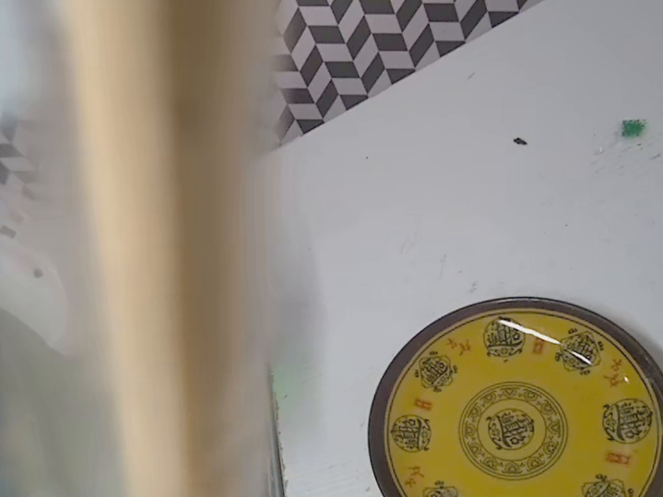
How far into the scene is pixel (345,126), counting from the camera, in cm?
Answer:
about 60.2 centimeters
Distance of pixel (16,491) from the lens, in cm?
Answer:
about 47.4 centimeters
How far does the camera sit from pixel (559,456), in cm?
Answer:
about 35.5 centimeters
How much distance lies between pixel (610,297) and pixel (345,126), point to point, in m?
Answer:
about 0.275 meters
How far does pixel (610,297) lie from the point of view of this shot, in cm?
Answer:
about 40.8 centimeters
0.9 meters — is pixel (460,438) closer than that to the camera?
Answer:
yes
